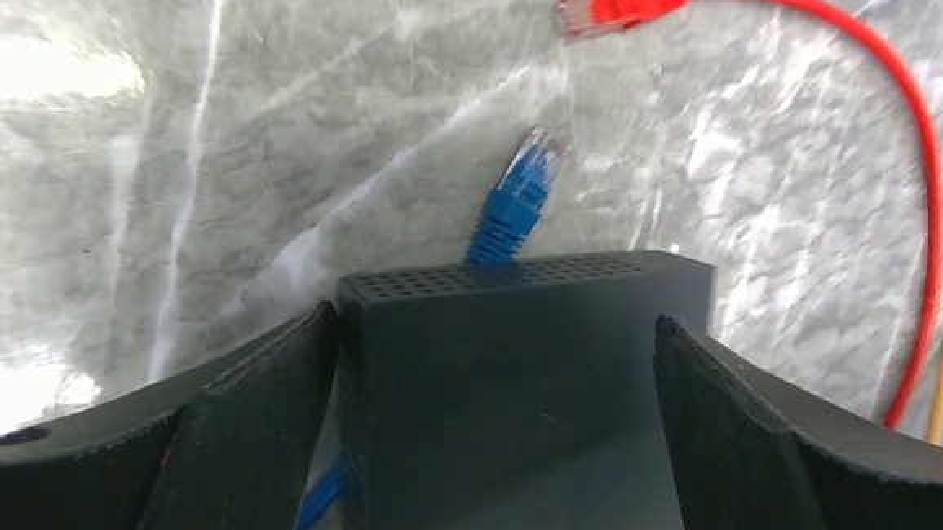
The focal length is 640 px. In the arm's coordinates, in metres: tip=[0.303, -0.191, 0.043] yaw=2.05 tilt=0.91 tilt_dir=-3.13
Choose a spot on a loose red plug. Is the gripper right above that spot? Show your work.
Loose red plug: pixel (622, 5)
Spot straight below the gripper: (494, 326)
Error right in the image ≈ 0.054 m
Error up in the image ≈ 0.087 m
Image right, in the arm's axes = (cos(yaw), sin(yaw)) = (cos(2.05), sin(2.05)) = (-0.461, 0.887)
Image up, in the arm's axes = (-sin(yaw), cos(yaw)) = (-0.887, -0.461)
Move = error right × image right + error up × image up = 0.054 × (-0.461, 0.887) + 0.087 × (-0.887, -0.461) = (-0.102, 0.008) m
Target = tip + move = (0.303, -0.191) + (-0.102, 0.008) = (0.201, -0.183) m
Length of the move = √((-0.102)² + 0.008²) = 0.102 m
Lined up (within 0.02 m)? 0.102 ≥ 0.02, so no
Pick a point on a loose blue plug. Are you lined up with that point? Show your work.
Loose blue plug: pixel (519, 189)
Spot straight below the gripper: (494, 326)
Error right in the image ≈ 0.019 m
Error up in the image ≈ 0.032 m
Image right, in the arm's axes = (cos(yaw), sin(yaw)) = (cos(2.05), sin(2.05)) = (-0.461, 0.887)
Image up, in the arm's axes = (-sin(yaw), cos(yaw)) = (-0.887, -0.461)
Move = error right × image right + error up × image up = 0.019 × (-0.461, 0.887) + 0.032 × (-0.887, -0.461) = (-0.037, 0.002) m
Target = tip + move = (0.303, -0.191) + (-0.037, 0.002) = (0.266, -0.189) m
Length of the move = √((-0.037)² + 0.002²) = 0.037 m
Lined up (within 0.02 m)? 0.037 ≥ 0.02, so no
